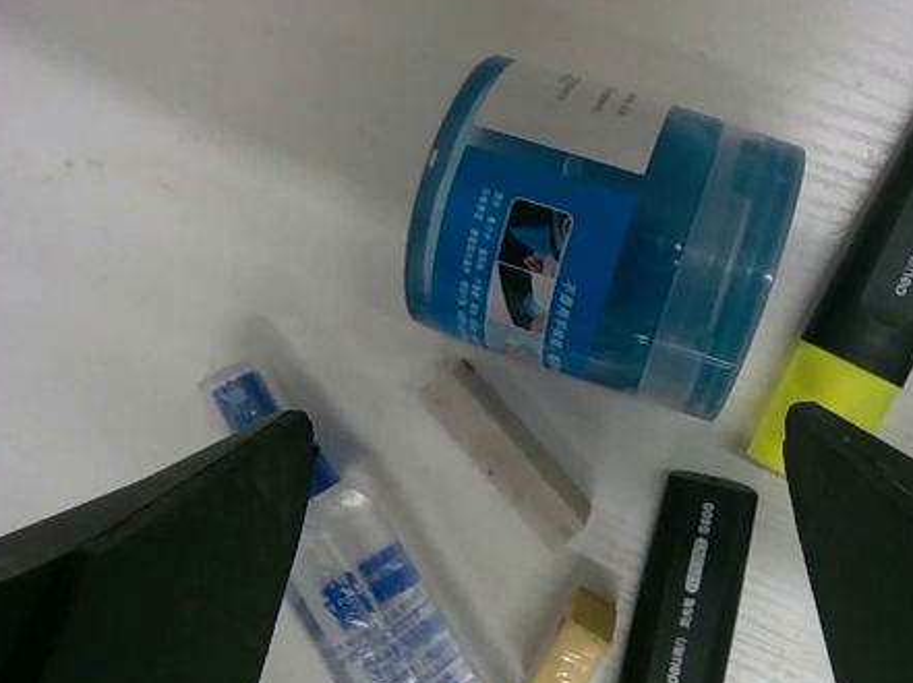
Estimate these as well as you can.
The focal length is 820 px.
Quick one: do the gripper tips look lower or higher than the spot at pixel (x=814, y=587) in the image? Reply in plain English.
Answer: In the image, the gripper tips appear higher than the spot at pixel (x=814, y=587).
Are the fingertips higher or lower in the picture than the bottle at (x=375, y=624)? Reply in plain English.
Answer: The fingertips are higher in the picture.
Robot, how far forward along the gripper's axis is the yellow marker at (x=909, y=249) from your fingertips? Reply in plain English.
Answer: The yellow marker at (x=909, y=249): 2.2 in.
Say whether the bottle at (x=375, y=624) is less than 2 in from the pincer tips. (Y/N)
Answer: N.
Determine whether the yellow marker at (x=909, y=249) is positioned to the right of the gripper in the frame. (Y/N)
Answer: Y.
